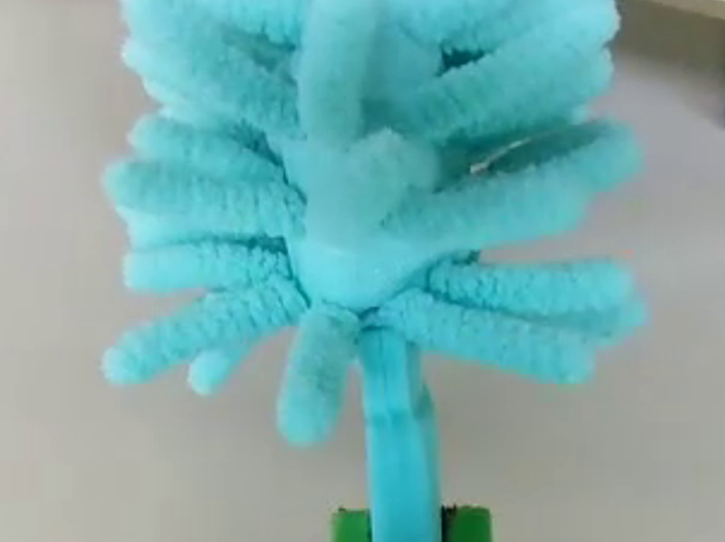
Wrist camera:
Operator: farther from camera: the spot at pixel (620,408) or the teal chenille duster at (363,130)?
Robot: The spot at pixel (620,408)
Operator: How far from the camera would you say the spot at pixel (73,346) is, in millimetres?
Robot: 367 millimetres
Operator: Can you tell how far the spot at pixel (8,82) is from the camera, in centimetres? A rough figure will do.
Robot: 36 centimetres
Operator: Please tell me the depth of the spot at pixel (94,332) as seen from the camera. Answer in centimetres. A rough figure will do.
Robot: 37 centimetres
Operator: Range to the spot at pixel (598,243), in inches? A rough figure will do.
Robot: 13 inches
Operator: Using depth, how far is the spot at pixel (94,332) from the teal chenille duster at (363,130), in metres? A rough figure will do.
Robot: 0.29 metres
